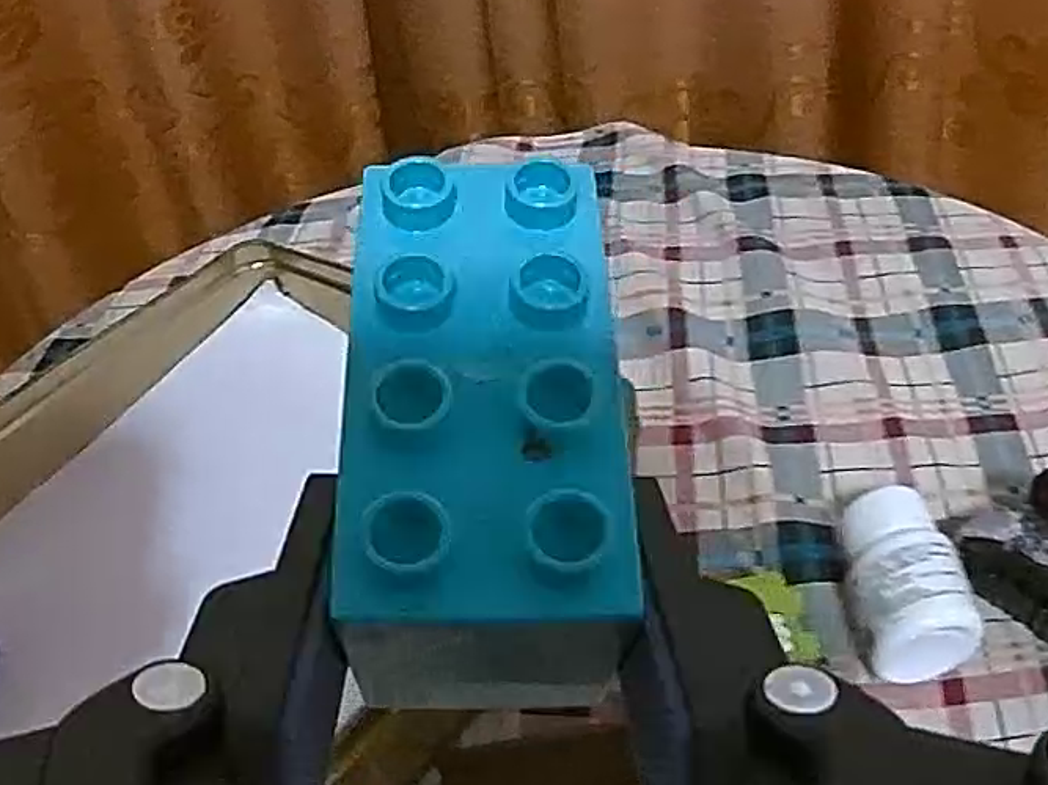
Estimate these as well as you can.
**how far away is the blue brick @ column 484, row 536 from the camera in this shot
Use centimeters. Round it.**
around 9 centimeters

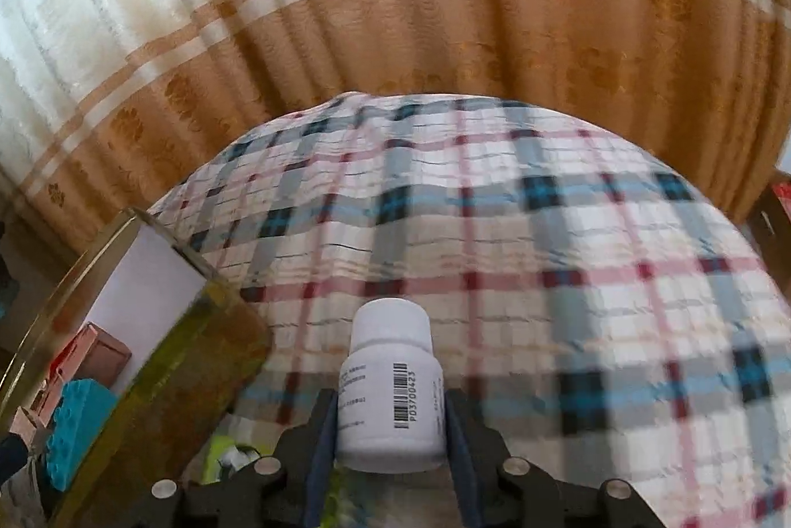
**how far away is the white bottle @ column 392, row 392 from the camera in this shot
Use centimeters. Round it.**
around 10 centimeters

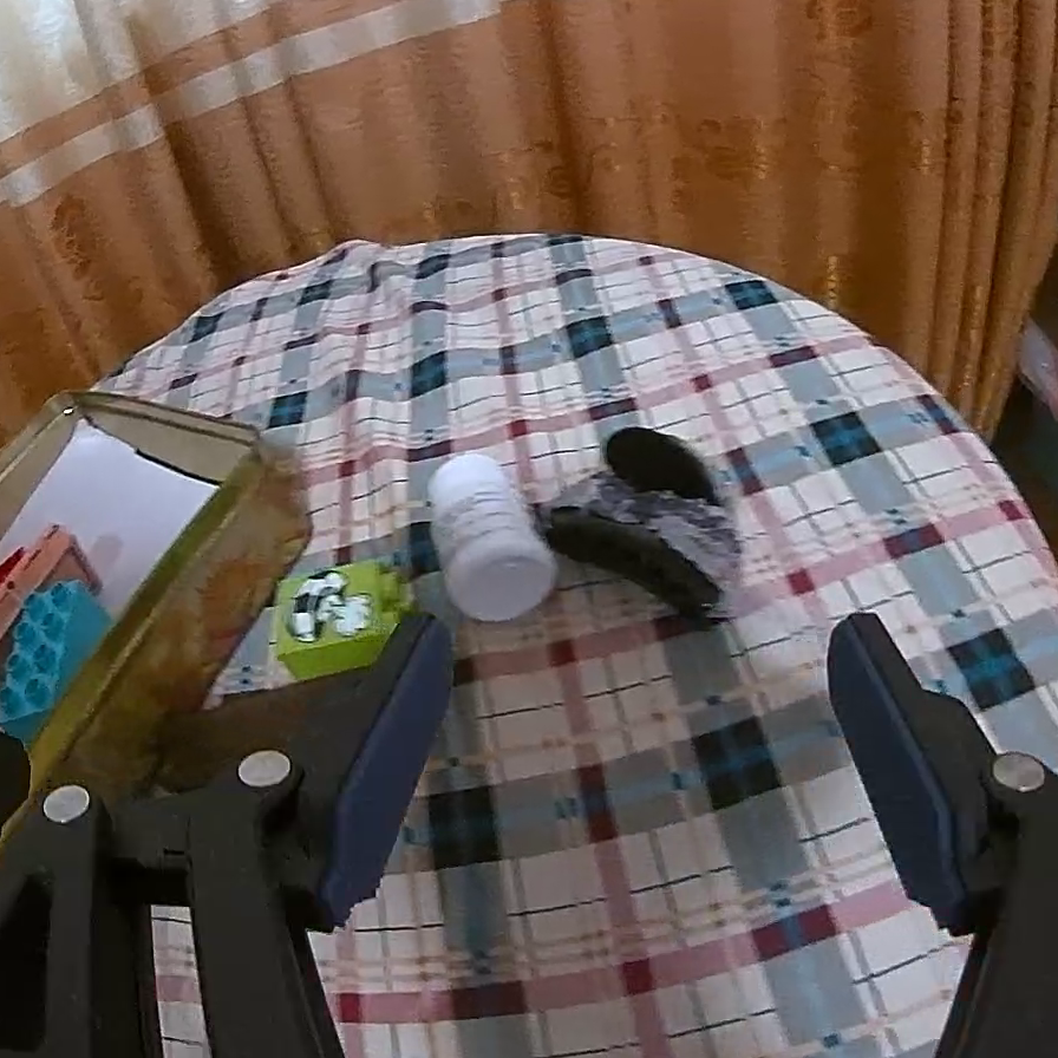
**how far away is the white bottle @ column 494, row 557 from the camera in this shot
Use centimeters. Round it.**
around 22 centimeters

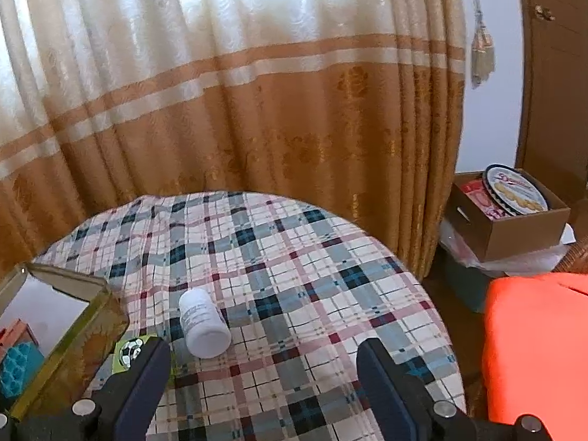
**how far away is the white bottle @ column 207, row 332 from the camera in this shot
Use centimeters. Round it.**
around 24 centimeters

